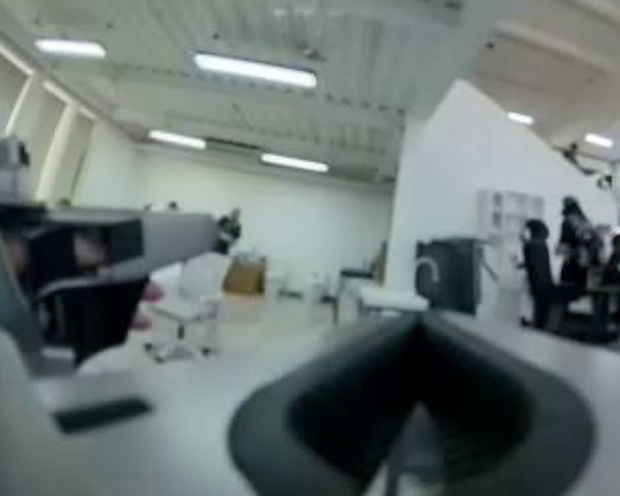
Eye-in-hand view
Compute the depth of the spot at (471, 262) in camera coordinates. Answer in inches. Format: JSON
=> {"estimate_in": 95.3}
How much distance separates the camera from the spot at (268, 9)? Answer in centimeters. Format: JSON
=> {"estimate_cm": 205.6}
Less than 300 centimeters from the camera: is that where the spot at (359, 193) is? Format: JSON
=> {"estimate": false}
